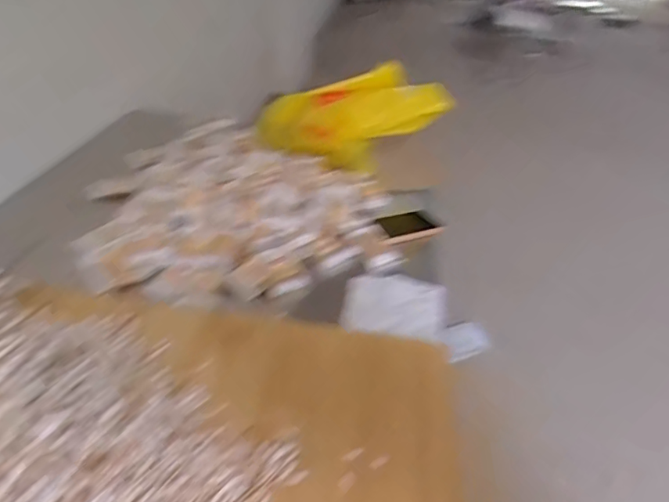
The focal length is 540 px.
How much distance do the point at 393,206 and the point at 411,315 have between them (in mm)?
328

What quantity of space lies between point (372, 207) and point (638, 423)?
97.3cm

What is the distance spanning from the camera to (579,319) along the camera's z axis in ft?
4.76

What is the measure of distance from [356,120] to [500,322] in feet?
2.41

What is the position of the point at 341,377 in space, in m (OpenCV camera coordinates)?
(0.009, 0.152, 0.648)

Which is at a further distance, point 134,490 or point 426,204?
point 426,204

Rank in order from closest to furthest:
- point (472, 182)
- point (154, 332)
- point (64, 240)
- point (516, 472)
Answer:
point (154, 332)
point (64, 240)
point (516, 472)
point (472, 182)

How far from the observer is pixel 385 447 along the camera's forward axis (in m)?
0.54

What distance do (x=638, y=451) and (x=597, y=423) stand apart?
114mm

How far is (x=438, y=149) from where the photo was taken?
4.705 ft

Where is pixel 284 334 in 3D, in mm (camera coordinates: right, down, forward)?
(-65, 109, 702)

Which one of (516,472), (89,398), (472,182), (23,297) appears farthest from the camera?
(472,182)

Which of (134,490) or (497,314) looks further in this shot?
(497,314)

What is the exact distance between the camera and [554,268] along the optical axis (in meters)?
1.40

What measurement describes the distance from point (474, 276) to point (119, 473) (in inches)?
48.58

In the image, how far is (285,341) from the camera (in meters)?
0.69

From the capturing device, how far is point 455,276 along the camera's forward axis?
155.0 centimetres

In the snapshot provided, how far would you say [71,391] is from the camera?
15.84 inches

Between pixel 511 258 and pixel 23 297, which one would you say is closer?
pixel 23 297

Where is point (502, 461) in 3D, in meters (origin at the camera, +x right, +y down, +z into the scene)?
(0.367, 0.459, 1.170)

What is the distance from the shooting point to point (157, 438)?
45.5 centimetres

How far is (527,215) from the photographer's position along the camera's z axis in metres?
1.34

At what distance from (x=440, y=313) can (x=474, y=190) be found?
66.0 cm
